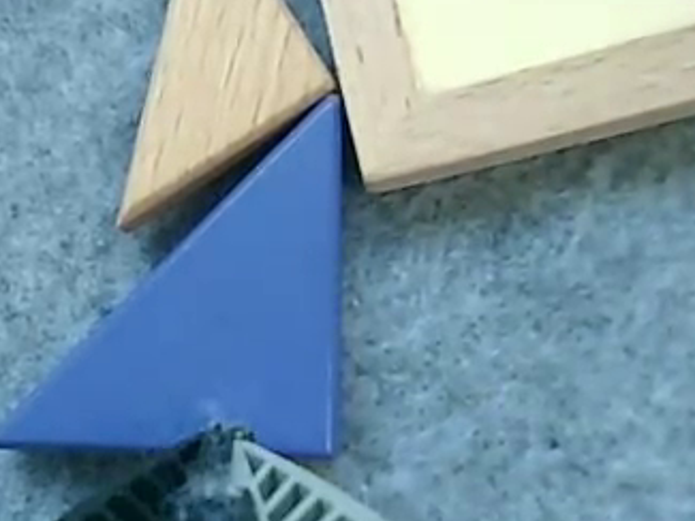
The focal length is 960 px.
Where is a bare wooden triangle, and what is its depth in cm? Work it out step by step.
Position in the image: (221, 67)
Endpoints: (157, 49), (334, 91)
Apparent size = sqrt((334 - 157)^2 + (91 - 49)^2) = 182 px
True size ≈ 2.4 cm
Depth = focal length * true size / apparent size = 960 * 2.4 / 182 = 12.7 cm
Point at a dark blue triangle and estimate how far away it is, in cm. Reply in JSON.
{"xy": [221, 336], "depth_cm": 12.2}
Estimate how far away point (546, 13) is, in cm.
12.4
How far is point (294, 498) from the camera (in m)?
0.107
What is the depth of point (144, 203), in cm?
12.6
